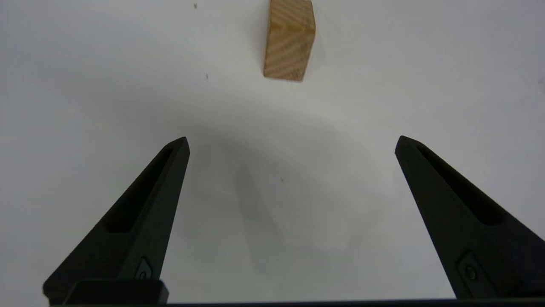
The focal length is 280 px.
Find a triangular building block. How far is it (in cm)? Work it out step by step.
Position in the image: (289, 41)
Edge pixels: (266, 37), (313, 41)
Apparent span = √((313 - 266)² + (41 - 37)²) = 47 px
Real span ≈ 2.6 cm
Distance = focal length × real span / apparent span = 280 × 2.6 / 47 = 15.5 cm
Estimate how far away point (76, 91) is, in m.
0.160
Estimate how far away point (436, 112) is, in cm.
18.6
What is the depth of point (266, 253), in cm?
19.0
